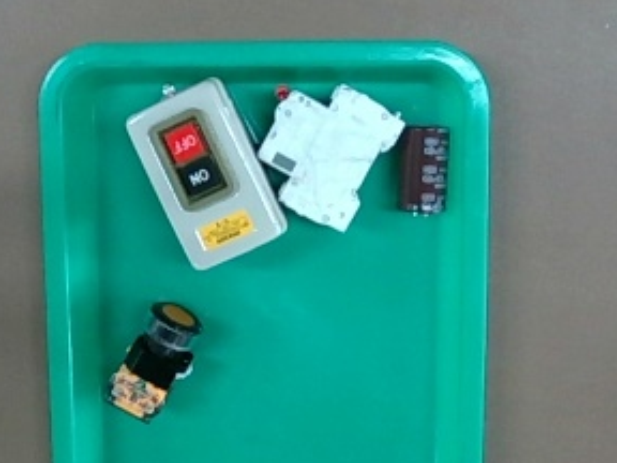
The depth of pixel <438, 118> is 50 centimeters.
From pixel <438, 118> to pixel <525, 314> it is 14 centimeters.
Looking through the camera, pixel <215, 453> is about 54 centimeters away.
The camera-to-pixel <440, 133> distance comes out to 48 centimeters.
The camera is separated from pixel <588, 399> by 54 centimeters.
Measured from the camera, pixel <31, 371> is 54 centimeters away.
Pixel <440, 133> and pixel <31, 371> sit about 30 centimeters from each other.
